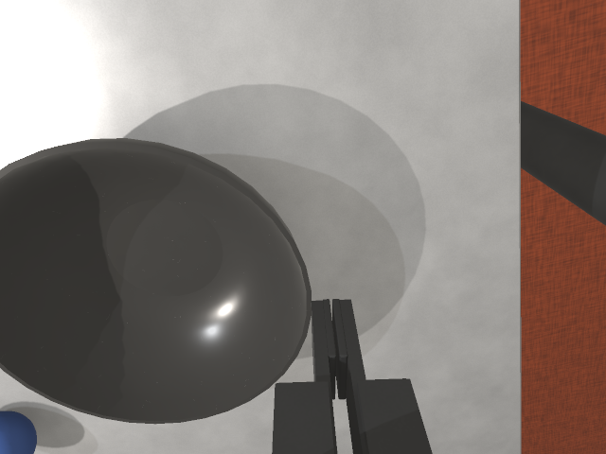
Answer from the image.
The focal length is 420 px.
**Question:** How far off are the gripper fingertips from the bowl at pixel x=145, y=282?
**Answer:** 0.200 m

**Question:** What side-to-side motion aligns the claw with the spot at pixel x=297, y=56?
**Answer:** 0.010 m to the left

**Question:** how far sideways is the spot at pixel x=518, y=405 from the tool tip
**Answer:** 0.202 m to the right

